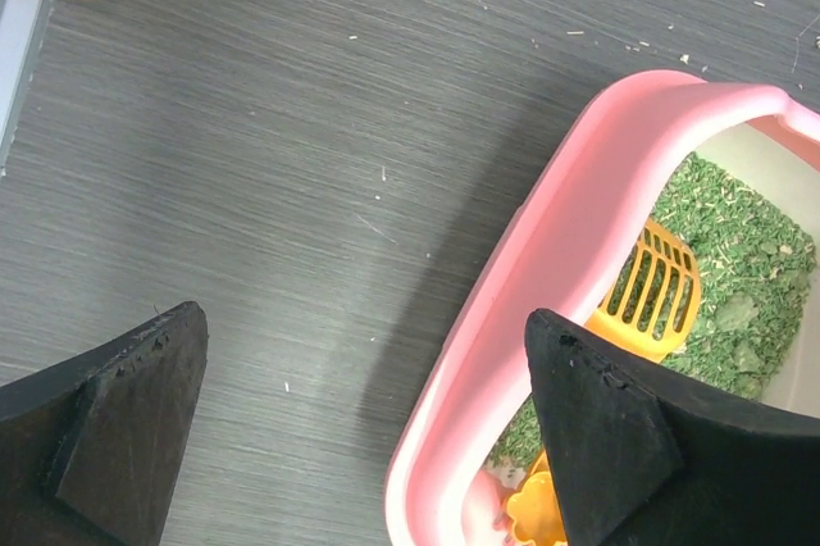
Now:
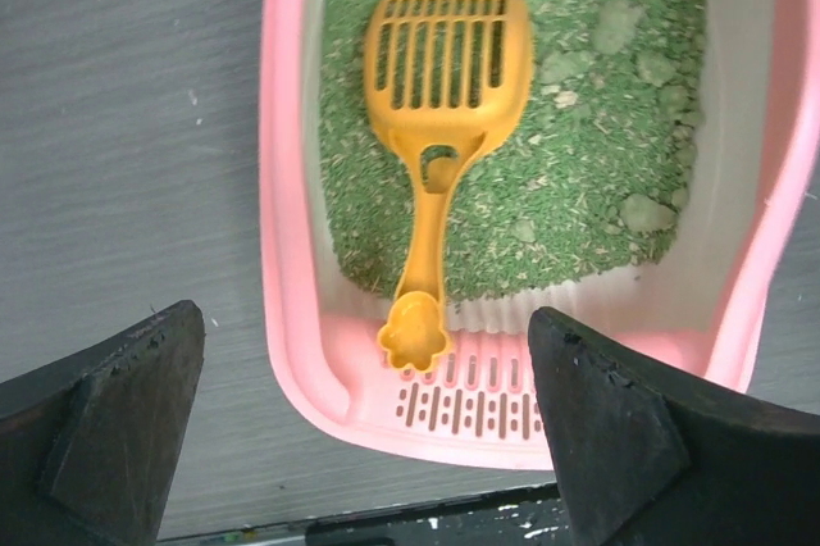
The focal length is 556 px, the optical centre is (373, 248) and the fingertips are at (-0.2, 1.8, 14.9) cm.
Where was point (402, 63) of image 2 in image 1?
[629, 278]
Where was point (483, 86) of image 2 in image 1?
[668, 326]
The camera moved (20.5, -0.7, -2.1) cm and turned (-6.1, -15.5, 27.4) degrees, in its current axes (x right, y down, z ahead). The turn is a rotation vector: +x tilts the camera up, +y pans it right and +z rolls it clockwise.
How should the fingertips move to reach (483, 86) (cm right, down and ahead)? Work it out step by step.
Match in image 1: (668, 326)
Lens distortion: small
With the camera's turn undone = (668, 326) rotated by (6.1, 15.5, -27.4) degrees = (885, 61)
Parallax in x = 885 - 483 = 402 px
Pixels from centre = 885 - 373 = 512 px
Depth = (focal length × move right - pixels from centre × move ahead) / parallax = (556 × 20.5 - 512 × (-2.1)) / 402 = (11398 - (-1075.2)) / 402 = 12473.2 / 402 = 31.0 cm
Right of the camera = (x - centre x) × depth / focal length = (483 - 373) × 31.0 / 556 = 6.1 cm
Down from the camera = (y - centre y) × depth / focal length = (86 - 248) × 31.0 / 556 = -9.0 cm
From the fingertips = (right, down, depth) - fingertips = (6.1, -9.0, 31.0) - (-0.2, 1.8, 14.9) = (6.3, -10.8, 16.1) cm
Between the fingers? no
